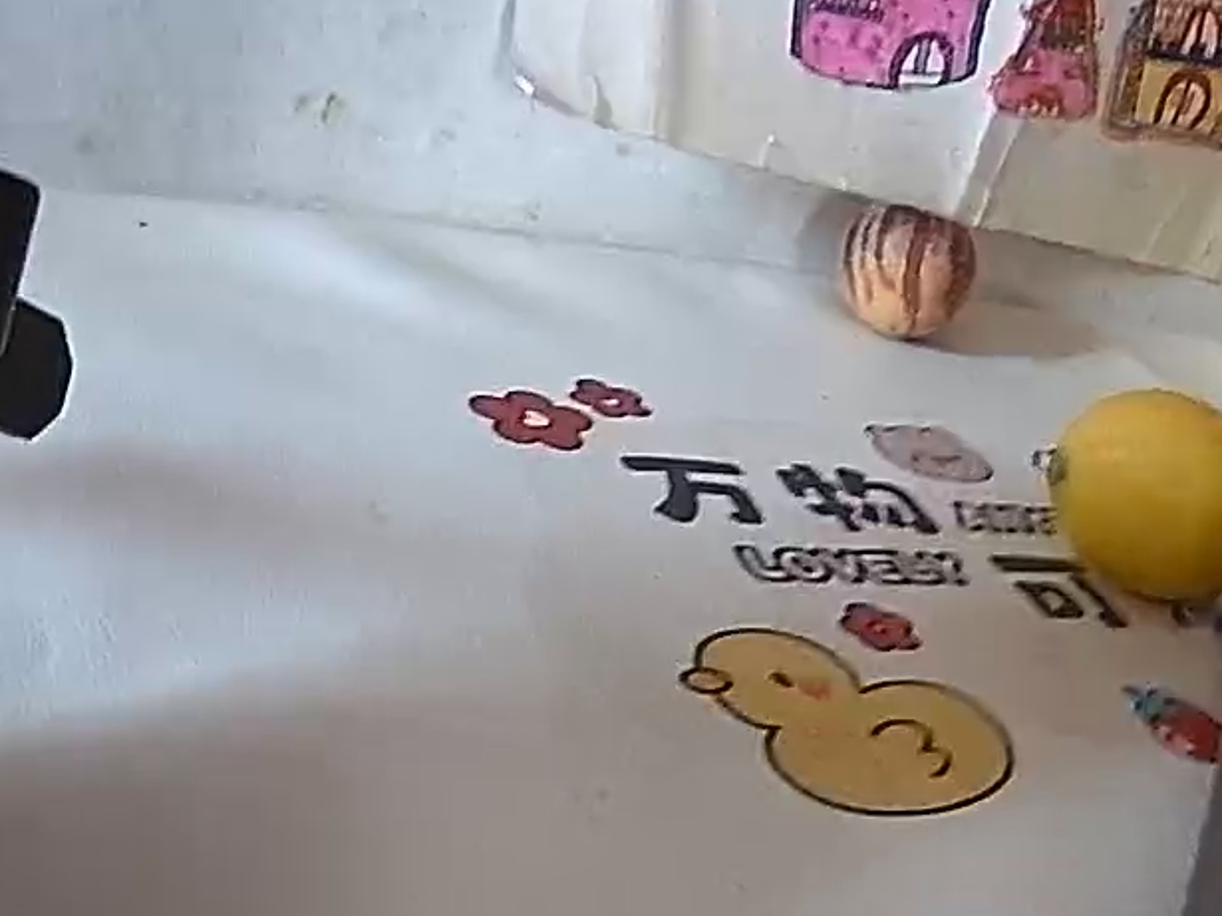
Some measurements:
**Question:** Is the yellow lemon closer to the image's right edge than to its left edge?
**Answer:** yes

**Question:** After a quarter turn clockwise, is the striped fruit @ <909, 275> above or below the yellow lemon?
**Answer:** above

